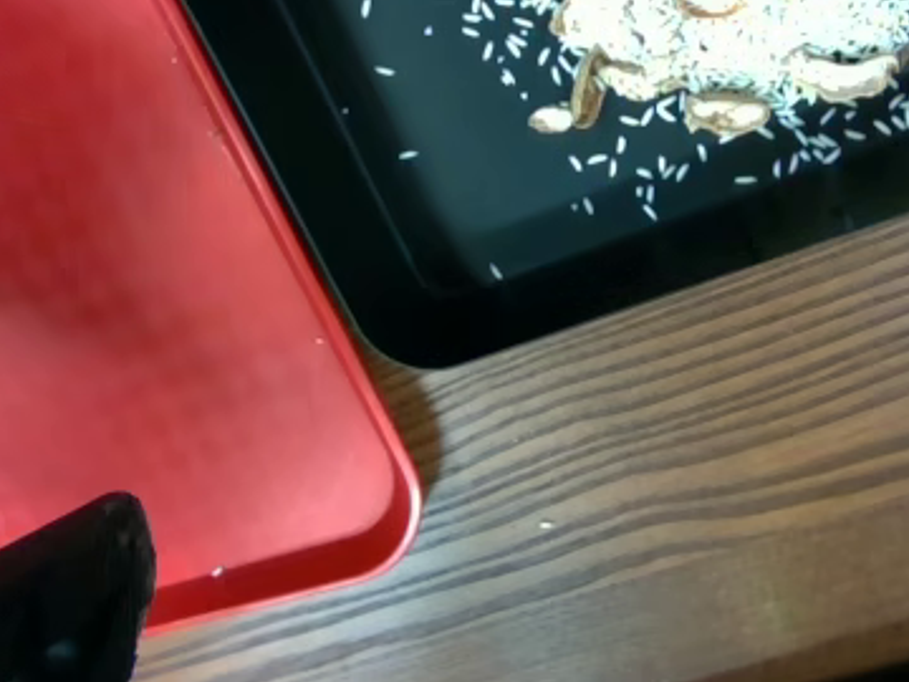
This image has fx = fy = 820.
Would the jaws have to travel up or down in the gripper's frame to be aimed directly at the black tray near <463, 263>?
Down
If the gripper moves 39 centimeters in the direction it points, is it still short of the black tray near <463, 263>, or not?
No
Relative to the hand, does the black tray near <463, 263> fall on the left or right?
Left
